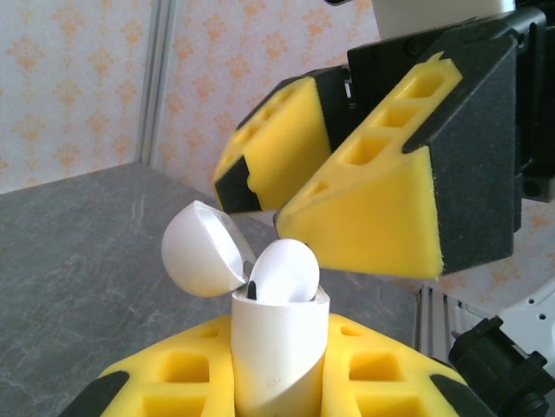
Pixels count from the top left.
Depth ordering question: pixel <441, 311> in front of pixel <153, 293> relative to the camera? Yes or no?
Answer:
No.
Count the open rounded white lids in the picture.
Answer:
There is one open rounded white lid.
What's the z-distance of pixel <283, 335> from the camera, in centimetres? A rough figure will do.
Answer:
6 cm.
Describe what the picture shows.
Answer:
Yellow and black robot gripper fingers surround a small white container with an open rounded lid, above a grey surface with floral-patterned walls behind it.
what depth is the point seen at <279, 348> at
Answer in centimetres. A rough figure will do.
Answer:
6 cm.
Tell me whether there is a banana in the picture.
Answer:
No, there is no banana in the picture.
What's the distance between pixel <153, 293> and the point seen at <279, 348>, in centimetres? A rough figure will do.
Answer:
45 cm.
